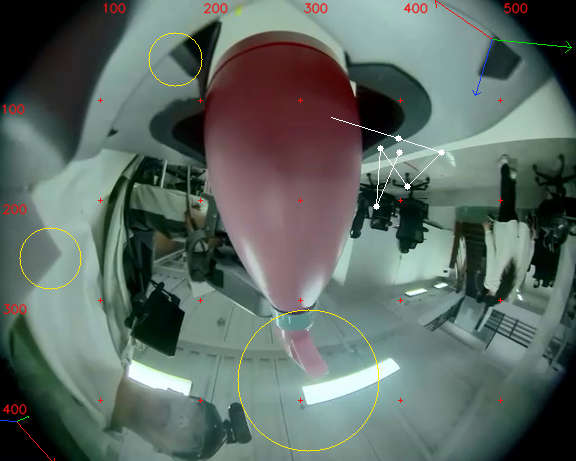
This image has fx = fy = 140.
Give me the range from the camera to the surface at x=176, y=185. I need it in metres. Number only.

3.09

